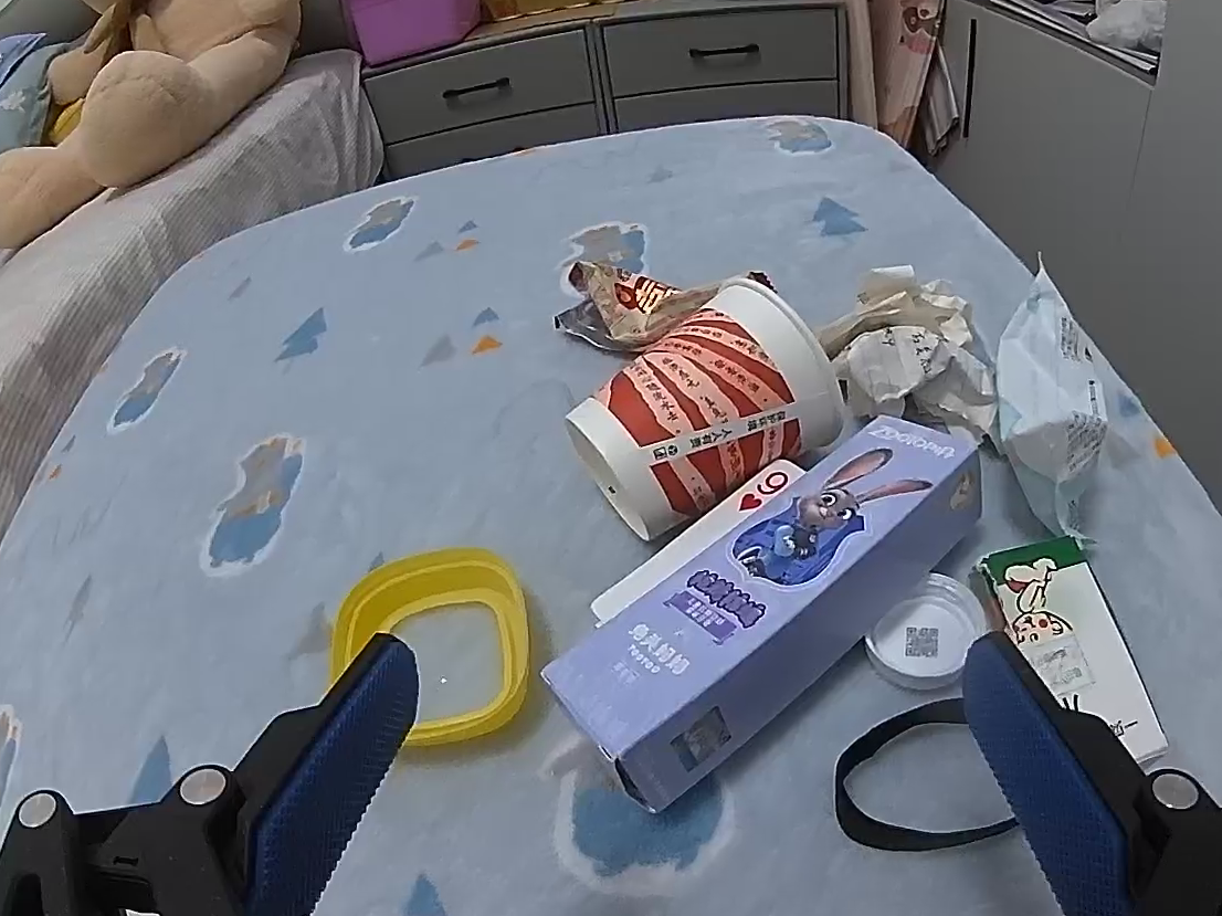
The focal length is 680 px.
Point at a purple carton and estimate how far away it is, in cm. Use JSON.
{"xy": [776, 590], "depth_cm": 18.4}
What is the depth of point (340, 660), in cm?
20.4
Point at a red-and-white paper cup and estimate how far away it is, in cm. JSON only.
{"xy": [704, 408], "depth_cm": 21.7}
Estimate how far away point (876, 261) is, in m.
0.369
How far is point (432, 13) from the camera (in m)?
0.972
